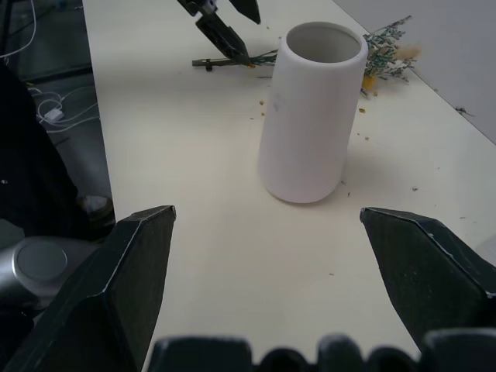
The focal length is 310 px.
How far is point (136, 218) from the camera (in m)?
0.079
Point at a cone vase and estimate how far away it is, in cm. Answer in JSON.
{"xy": [314, 146], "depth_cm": 23.3}
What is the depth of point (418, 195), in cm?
30.4
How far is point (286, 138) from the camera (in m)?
0.238
